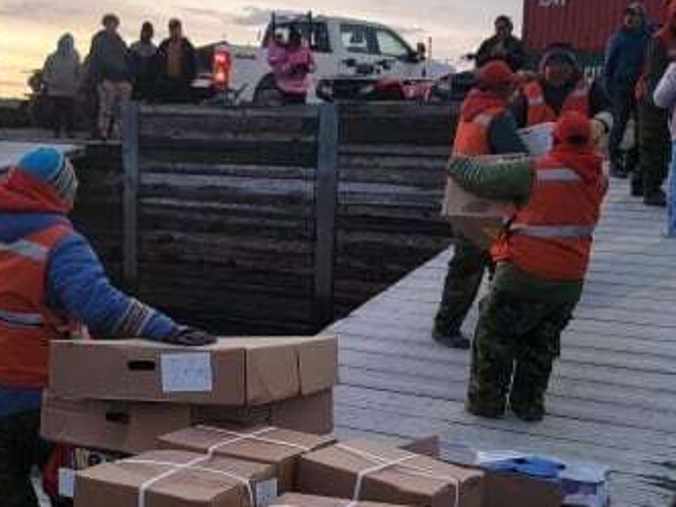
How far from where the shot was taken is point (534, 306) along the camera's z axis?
5295mm

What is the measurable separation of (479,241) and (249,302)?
7.59 m

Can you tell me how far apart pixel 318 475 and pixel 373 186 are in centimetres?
945

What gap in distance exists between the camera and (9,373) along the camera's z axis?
3.31 meters

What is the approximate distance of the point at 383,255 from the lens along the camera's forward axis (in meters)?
12.0

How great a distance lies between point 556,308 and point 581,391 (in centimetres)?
95

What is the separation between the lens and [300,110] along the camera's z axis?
489 inches

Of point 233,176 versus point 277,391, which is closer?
point 277,391

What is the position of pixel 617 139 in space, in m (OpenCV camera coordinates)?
(2.91, -1.19, 10.40)

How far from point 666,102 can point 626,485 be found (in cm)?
437

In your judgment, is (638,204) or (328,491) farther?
(638,204)

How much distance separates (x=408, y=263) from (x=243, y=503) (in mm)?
9513

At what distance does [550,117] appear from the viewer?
298 inches

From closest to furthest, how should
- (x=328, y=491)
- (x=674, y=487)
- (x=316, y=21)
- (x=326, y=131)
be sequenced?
(x=328, y=491), (x=674, y=487), (x=326, y=131), (x=316, y=21)

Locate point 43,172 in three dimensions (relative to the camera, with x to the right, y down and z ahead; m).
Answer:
(-0.97, -0.27, 3.26)

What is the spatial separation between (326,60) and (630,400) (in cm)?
1093

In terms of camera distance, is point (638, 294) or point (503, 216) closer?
point (503, 216)

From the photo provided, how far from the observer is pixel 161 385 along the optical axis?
117 inches

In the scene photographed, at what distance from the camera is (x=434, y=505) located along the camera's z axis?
248 cm

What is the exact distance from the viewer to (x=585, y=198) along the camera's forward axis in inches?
203

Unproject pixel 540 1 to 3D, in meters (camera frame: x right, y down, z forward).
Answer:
(4.81, -6.01, 23.61)

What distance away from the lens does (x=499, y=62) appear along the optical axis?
20.7ft

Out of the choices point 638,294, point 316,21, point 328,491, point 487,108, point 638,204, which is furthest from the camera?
point 316,21
